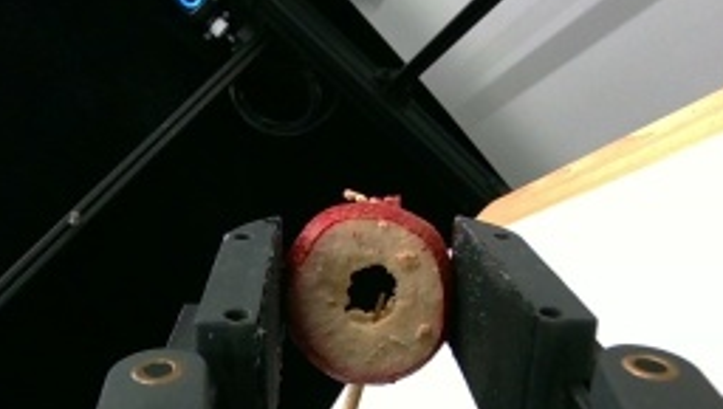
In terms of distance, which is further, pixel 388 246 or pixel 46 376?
pixel 46 376

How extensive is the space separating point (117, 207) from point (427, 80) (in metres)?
1.03

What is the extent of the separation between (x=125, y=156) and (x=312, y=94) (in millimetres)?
498

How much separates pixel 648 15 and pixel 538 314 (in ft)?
5.20

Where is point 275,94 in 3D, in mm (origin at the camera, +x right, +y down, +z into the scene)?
(-217, -273, 1529)

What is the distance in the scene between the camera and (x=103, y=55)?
1311 millimetres

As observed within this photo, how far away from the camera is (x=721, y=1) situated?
1.36 m

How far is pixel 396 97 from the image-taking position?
1530 millimetres

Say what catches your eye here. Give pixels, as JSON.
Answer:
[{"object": "red fruit slice", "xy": [368, 291]}]

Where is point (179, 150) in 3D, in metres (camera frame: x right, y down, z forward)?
(-0.406, -0.119, 1.345)

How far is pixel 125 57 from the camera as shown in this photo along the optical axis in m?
1.34

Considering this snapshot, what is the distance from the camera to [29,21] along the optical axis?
1.25 metres

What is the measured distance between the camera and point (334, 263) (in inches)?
3.64

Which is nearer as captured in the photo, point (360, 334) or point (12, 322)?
point (360, 334)

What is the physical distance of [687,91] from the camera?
4.926 feet

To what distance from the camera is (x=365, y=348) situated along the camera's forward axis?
93 mm

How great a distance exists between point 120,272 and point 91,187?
18.2 centimetres

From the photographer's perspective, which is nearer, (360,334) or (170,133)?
(360,334)
